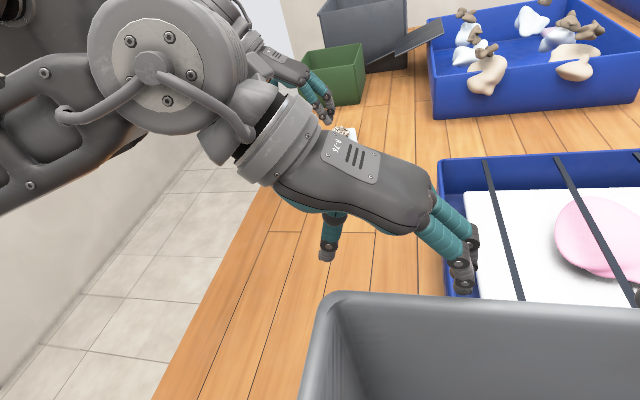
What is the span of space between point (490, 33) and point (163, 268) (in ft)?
7.07

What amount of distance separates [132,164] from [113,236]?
1.720 ft

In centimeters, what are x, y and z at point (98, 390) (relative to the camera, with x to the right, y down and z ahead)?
(-99.9, 85.9, 145.0)

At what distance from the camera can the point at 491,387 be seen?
0.32m

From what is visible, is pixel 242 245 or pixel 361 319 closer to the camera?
pixel 361 319

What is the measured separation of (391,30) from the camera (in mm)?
1431

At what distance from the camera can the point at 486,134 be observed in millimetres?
1020

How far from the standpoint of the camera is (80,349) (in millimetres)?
1634

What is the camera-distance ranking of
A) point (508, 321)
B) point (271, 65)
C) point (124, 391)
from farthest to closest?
point (124, 391) > point (271, 65) > point (508, 321)

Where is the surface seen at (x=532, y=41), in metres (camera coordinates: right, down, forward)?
(0.954, -0.712, 1.444)

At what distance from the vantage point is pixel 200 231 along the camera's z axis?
212.4 centimetres

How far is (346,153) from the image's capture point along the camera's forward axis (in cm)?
21.0

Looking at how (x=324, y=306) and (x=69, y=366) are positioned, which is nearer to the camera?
(x=324, y=306)

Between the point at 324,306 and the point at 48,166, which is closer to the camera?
the point at 48,166

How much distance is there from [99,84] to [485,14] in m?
1.74

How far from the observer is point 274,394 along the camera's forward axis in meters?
0.58

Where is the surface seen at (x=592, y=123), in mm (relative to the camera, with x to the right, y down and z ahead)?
(806, -226, 951)

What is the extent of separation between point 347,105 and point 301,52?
1.65 m

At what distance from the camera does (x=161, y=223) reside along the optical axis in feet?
7.48

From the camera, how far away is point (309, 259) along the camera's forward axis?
0.80 m

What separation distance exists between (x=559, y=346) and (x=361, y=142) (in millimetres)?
951

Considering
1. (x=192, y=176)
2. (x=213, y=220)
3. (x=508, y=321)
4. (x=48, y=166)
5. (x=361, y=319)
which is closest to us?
(x=48, y=166)

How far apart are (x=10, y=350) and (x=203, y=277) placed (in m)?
0.96
